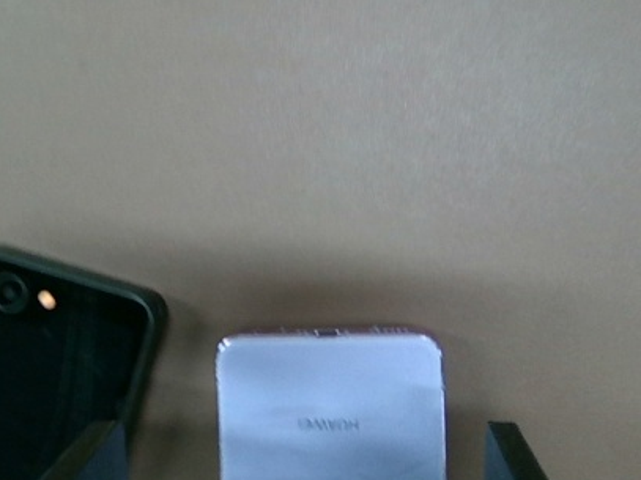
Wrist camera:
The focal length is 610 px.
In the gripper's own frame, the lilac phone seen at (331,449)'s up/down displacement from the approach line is 1.7 cm down.
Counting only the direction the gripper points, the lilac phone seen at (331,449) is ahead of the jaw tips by 2.6 cm.
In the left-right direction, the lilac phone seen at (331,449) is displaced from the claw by 0.6 cm to the right.
